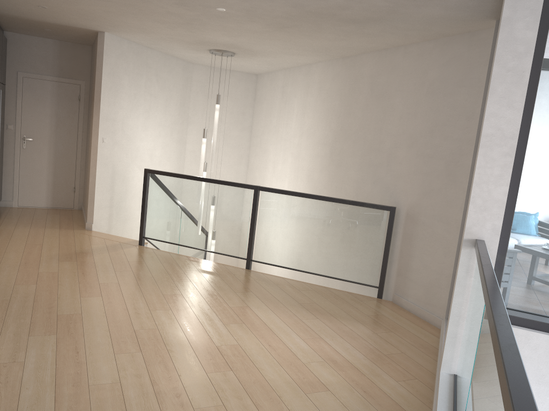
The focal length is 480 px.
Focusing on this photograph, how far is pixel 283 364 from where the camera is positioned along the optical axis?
3.36 metres

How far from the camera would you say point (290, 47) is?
5.92 meters

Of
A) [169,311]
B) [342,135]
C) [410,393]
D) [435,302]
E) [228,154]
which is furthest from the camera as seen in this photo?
[228,154]

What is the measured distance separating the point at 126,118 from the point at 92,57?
4.26 ft

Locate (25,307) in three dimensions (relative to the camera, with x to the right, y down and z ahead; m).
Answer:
(-2.00, 0.82, 3.82)

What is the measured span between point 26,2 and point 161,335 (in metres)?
3.93

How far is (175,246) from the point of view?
6960mm

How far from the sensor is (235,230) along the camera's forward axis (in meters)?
5.67

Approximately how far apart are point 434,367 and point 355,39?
336 centimetres

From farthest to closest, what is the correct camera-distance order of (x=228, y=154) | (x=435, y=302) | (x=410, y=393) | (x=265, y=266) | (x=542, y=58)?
(x=228, y=154) → (x=265, y=266) → (x=435, y=302) → (x=410, y=393) → (x=542, y=58)

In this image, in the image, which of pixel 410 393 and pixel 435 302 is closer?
pixel 410 393

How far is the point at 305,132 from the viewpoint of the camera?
7041 mm

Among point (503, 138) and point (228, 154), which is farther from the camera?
point (228, 154)

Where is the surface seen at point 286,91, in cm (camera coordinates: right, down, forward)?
(20, -184, 770)

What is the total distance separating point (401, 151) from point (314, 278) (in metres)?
2.36

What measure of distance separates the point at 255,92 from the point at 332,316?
559cm

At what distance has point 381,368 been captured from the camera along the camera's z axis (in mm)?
3474

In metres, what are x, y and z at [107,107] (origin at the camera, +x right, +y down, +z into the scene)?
(-2.30, -1.35, 6.56)

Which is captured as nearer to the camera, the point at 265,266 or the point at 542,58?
the point at 542,58

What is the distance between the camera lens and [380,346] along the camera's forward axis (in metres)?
3.86

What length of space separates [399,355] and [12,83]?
6905 millimetres

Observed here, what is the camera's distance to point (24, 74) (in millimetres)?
7379

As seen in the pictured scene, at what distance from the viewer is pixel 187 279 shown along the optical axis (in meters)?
5.00
